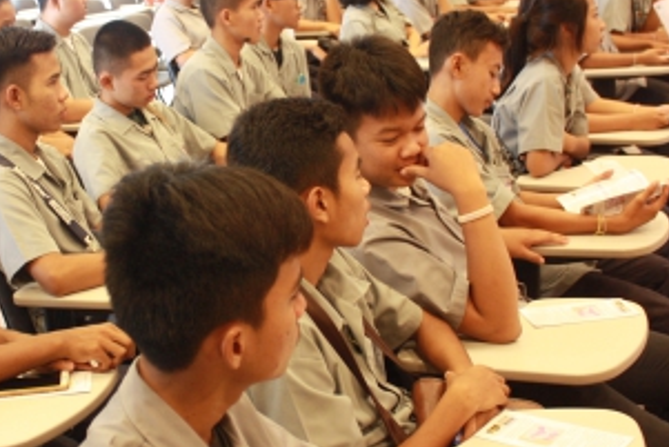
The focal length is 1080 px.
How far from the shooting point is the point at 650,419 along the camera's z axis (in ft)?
7.55

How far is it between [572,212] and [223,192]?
1881mm

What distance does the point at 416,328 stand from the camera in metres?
2.14

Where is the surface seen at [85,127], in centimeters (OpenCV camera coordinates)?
(-77, -30, 328)

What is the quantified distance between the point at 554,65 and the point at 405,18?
10.4ft

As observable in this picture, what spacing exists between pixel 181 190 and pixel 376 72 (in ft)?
3.72

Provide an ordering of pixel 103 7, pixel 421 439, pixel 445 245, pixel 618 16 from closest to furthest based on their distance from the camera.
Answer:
pixel 421 439
pixel 445 245
pixel 618 16
pixel 103 7

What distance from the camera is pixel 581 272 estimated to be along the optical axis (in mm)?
3039

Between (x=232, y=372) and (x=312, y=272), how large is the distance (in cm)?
55

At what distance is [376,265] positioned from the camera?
225 cm

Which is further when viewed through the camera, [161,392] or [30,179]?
[30,179]

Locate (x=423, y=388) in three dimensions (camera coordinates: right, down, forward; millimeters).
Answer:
(159, 298, 1989)

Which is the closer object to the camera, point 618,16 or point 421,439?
point 421,439

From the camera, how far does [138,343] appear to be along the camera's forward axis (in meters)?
1.29

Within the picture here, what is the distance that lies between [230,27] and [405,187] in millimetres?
2421

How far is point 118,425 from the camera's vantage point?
1279 millimetres

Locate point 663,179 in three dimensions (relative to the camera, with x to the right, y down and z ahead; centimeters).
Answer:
(99, -14, 341)

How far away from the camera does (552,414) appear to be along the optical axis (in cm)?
186

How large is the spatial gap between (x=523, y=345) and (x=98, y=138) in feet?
5.29

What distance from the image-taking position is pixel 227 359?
4.23 ft

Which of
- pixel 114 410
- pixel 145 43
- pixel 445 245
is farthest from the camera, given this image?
pixel 145 43

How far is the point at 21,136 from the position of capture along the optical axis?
109 inches

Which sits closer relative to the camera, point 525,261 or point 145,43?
point 525,261
